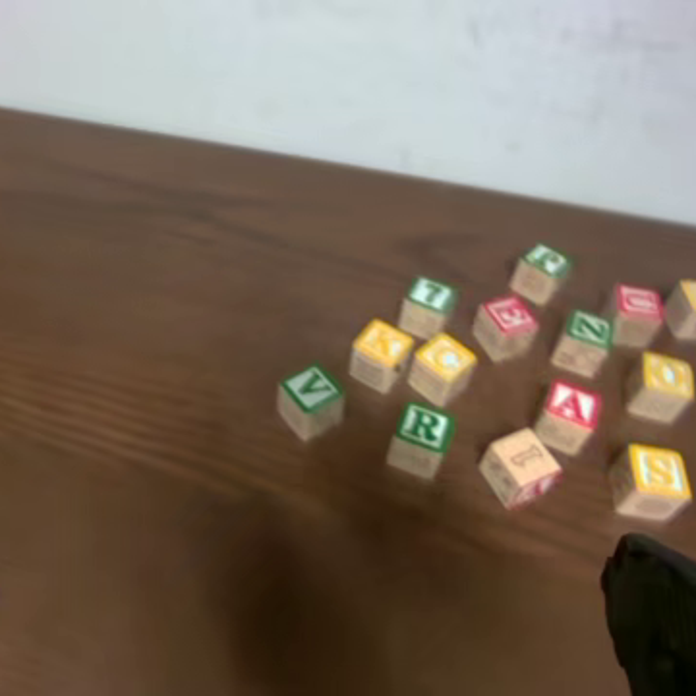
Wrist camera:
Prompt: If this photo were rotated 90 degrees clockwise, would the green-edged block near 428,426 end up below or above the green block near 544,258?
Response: Above

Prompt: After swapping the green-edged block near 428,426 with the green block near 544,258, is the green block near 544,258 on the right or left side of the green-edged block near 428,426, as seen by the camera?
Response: Left

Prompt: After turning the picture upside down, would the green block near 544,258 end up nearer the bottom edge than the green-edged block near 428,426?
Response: Yes

